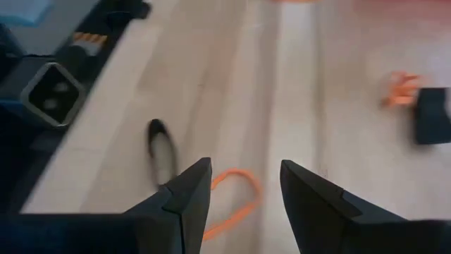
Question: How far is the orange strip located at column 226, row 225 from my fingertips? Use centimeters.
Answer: 7.9

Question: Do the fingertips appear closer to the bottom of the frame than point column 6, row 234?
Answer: no

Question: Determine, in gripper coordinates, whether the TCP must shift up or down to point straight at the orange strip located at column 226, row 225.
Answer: down

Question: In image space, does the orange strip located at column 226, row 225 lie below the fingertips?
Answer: yes

